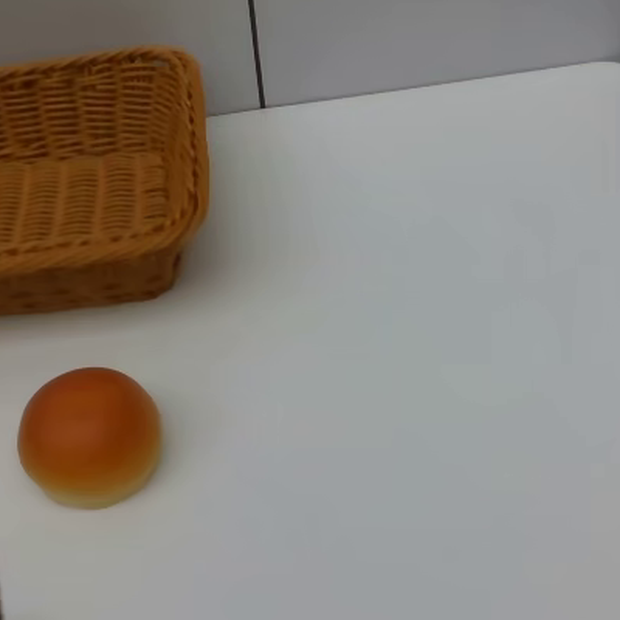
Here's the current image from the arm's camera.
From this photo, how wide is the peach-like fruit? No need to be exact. 7 cm.
